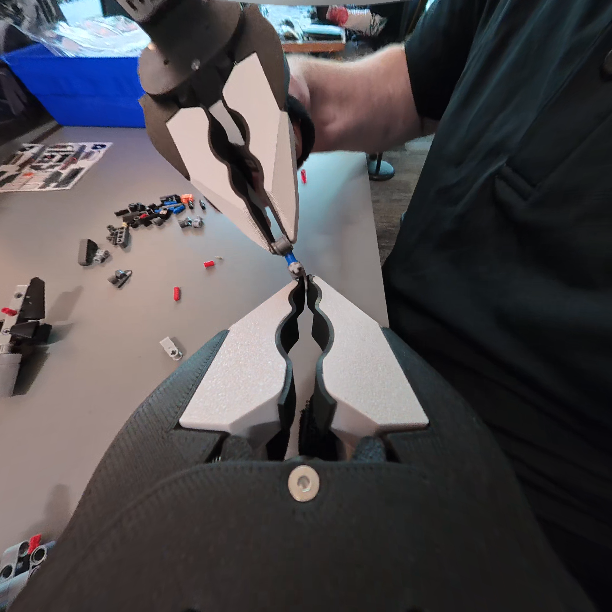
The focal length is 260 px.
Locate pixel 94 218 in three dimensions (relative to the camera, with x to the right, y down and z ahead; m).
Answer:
(-0.270, -0.112, 0.328)

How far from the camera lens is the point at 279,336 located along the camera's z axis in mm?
92

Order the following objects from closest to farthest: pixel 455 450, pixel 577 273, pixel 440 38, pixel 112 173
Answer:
pixel 455 450
pixel 577 273
pixel 440 38
pixel 112 173

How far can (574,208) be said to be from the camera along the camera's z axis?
0.132 m

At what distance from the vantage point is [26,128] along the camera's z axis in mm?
488

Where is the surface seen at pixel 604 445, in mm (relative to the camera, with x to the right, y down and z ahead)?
(162, 76, 140)

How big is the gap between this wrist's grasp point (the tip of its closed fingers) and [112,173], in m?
0.421

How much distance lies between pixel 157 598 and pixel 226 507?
0.043 feet

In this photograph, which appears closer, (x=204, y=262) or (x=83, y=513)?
(x=83, y=513)

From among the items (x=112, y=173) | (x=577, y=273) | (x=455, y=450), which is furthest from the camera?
(x=112, y=173)

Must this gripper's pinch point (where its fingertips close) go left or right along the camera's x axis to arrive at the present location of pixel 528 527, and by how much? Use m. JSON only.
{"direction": "right", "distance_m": 0.040}

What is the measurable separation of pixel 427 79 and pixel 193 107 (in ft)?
0.804

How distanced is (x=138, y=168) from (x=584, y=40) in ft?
1.601

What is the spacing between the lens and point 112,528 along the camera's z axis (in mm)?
44

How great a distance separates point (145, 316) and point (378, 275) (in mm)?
226

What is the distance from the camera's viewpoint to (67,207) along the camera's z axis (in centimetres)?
34.4

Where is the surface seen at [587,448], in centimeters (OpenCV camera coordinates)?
(16.3, 8.2, 14.8)

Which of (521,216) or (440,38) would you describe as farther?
(440,38)

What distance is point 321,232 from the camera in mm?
300

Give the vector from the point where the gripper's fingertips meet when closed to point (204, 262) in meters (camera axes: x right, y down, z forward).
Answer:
(-0.106, -0.030, 0.117)

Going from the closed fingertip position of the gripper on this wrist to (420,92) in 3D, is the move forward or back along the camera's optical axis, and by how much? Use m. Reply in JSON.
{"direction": "forward", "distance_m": 0.118}

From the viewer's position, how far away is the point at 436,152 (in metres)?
0.237

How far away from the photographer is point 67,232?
12.28 inches

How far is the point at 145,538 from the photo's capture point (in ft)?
0.140

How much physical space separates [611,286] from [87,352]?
348 millimetres

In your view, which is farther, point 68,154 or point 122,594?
point 68,154

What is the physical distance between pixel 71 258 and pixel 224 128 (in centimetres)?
25.0
